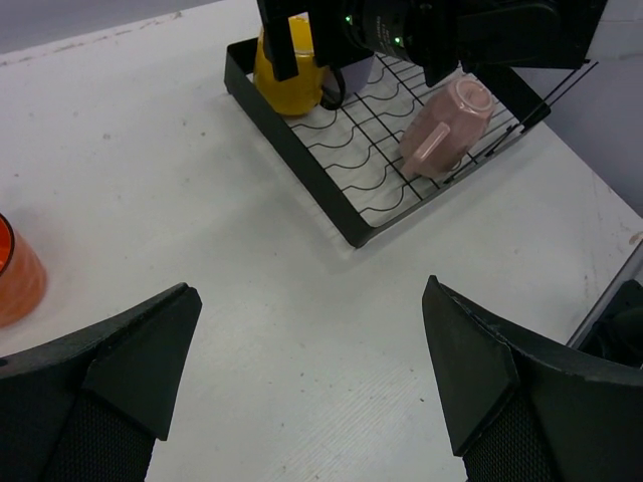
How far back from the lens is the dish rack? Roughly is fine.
Approximately 53 cm.
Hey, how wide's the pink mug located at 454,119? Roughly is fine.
Approximately 8 cm.
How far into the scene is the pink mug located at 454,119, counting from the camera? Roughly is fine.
Approximately 44 cm.
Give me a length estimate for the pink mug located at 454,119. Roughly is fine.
Approximately 13 cm.
